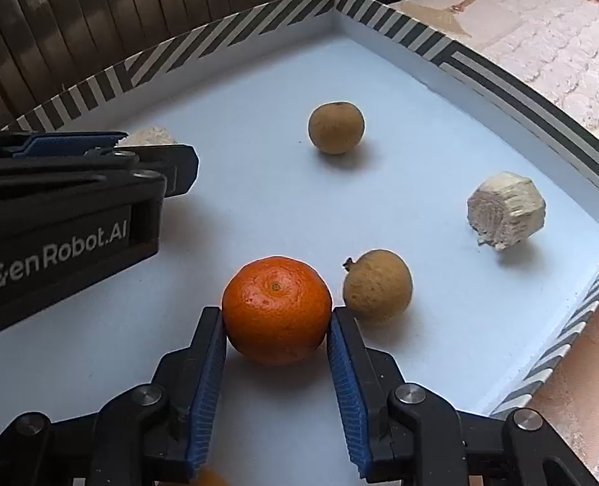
Looking through the camera, the surface at x=279, y=217 is about 16 centimeters away.
From the camera's viewpoint, the closer of the surface at x=181, y=247 and the orange mandarin at x=275, y=309 is the orange mandarin at x=275, y=309.
Along the camera's viewing axis, the surface at x=281, y=397 is 12 centimeters out.
Depth-wise, of the surface at x=212, y=460 and the surface at x=84, y=127, the nearer is the surface at x=212, y=460.
Seen from the camera, the surface at x=298, y=29 lies at a depth of 23 centimeters.
